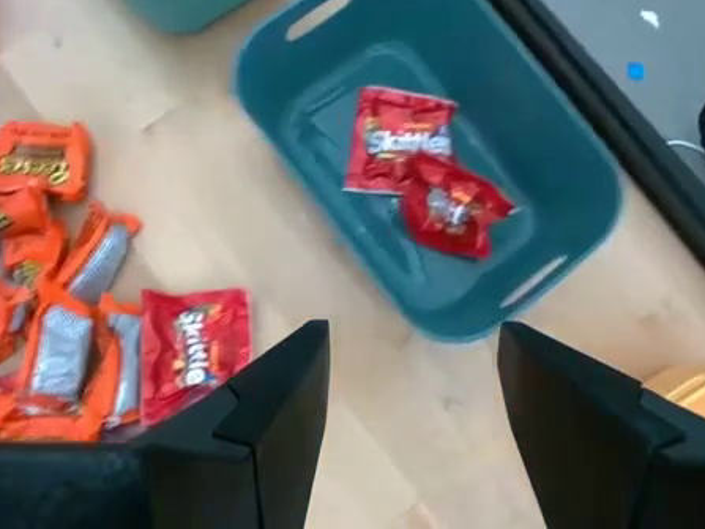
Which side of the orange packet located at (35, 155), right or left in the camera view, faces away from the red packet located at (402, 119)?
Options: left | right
left
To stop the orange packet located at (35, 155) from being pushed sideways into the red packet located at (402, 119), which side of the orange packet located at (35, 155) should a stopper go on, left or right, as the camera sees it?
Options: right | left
right
